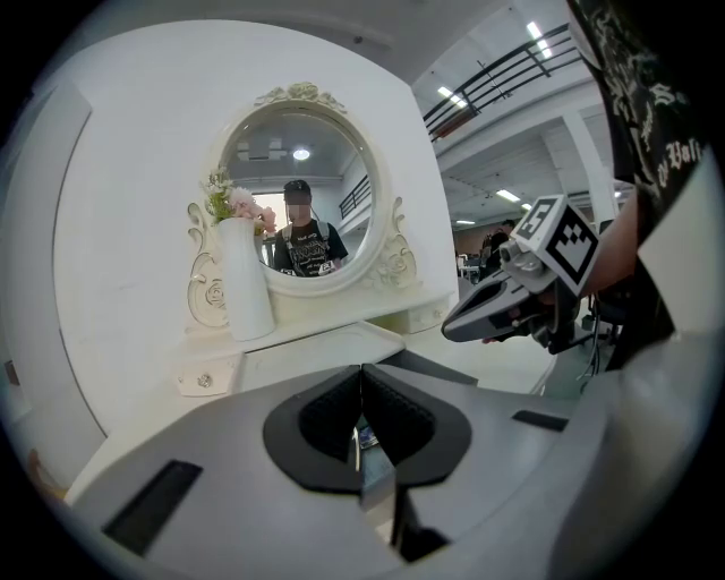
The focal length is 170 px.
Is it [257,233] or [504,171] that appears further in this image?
[504,171]

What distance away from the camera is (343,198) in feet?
1.605

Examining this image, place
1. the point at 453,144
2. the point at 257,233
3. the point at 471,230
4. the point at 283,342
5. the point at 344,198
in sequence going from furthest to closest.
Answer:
the point at 471,230 > the point at 453,144 > the point at 344,198 > the point at 257,233 > the point at 283,342

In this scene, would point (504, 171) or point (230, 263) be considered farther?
point (504, 171)

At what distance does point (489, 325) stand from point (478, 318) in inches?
0.50

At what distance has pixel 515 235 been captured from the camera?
6.02 inches

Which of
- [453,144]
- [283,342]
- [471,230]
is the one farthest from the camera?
[471,230]

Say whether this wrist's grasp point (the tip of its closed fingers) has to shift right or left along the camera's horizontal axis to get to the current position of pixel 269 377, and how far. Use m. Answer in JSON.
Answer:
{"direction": "left", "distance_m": 0.129}

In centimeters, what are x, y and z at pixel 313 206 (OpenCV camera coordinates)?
(-13.9, -23.1, 45.4)

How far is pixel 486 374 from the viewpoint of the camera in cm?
22.8

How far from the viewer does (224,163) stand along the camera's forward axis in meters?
0.311

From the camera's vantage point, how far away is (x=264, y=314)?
31.4cm

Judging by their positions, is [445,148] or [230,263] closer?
[230,263]

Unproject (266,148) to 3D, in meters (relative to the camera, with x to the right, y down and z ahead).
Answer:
(-0.274, -0.400, 0.376)

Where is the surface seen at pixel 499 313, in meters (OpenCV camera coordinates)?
(0.126, 0.024, 0.132)

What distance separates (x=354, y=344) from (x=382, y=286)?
0.283m

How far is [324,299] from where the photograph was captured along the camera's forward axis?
1.457 ft

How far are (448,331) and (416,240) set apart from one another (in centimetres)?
50.0

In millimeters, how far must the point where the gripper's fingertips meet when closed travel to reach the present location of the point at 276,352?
219

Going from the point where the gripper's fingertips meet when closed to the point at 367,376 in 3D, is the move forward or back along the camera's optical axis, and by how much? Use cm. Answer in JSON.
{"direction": "back", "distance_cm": 1.9}

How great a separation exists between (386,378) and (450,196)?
15.917 ft

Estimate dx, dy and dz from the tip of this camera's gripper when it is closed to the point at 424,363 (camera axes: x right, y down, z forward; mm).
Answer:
(77, 50, 102)

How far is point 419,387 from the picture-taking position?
0.232ft

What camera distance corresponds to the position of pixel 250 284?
29.3cm

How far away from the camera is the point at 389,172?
0.503 metres

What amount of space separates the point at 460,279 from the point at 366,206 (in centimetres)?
97.4

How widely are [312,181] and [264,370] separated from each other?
490 millimetres
